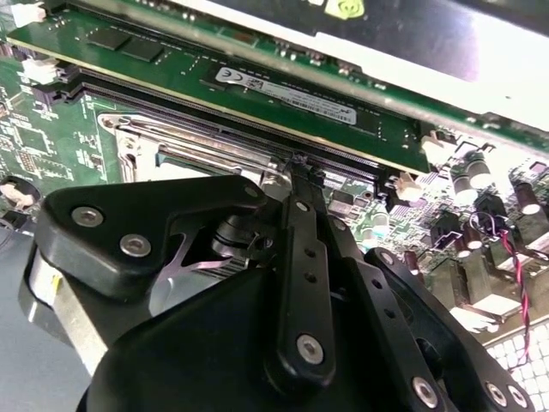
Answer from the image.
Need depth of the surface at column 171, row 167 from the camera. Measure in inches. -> ~6.4 inches
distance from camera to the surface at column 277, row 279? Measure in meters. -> ~0.082 meters
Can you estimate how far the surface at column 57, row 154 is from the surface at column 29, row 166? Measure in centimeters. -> ~2.8 centimeters
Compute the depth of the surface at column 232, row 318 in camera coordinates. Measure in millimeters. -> ~70 millimeters
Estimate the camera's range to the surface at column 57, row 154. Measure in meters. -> ~0.182 meters
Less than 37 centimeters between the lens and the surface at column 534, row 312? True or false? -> true
